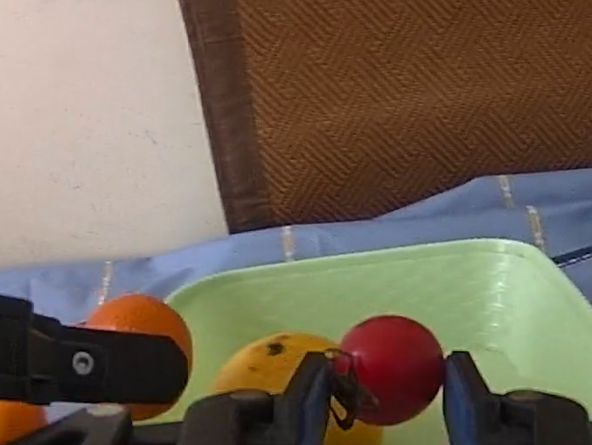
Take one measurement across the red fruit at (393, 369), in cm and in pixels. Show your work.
True span: about 2.4 cm
Opposite edges: (374, 317), (411, 418)
Span in pixels = sqrt((411 - 374)^2 + (418 - 317)^2) = 108 px
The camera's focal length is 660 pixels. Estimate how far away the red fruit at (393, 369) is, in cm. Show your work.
Depth = focal length * true span / span in pixels = 660 * 2.4 / 108 = 14.7 cm
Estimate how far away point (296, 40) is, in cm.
42.3
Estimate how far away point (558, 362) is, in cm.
24.1
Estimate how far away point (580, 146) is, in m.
0.449
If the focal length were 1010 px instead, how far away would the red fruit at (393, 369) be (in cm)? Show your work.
Depth = focal length * true span / span in pixels = 1010 * 2.4 / 108 = 22.4 cm
